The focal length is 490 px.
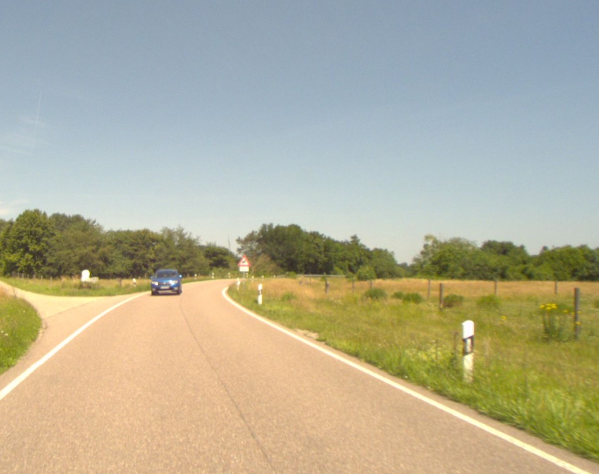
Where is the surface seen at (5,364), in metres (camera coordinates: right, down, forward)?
(-5.12, 2.23, 7.56)

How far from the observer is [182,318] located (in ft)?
51.8

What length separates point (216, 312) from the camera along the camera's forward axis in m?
19.0

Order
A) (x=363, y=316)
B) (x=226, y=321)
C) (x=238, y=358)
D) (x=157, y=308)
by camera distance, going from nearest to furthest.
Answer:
(x=238, y=358), (x=226, y=321), (x=157, y=308), (x=363, y=316)

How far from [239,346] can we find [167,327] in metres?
3.46

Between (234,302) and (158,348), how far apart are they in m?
16.1

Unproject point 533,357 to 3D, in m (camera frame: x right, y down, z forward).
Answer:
(5.13, 2.89, 13.57)

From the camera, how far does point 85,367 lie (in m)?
7.79

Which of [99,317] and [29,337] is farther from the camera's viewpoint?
[99,317]

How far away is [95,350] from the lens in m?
9.48

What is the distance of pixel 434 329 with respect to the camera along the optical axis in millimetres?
18208

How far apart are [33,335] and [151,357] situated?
4.49 meters

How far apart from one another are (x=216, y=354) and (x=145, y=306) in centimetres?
1233

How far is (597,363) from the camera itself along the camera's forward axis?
13.1m

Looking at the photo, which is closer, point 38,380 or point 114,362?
point 38,380

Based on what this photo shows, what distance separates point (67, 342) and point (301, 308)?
38.6 feet

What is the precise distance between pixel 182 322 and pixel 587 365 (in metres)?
9.54

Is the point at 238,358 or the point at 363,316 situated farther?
the point at 363,316

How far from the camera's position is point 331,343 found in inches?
496

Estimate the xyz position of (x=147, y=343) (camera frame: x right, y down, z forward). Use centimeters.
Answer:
(-334, 235, 1043)

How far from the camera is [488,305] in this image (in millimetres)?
31311

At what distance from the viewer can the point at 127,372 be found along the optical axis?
7.47 metres

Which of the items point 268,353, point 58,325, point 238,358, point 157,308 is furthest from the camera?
point 157,308
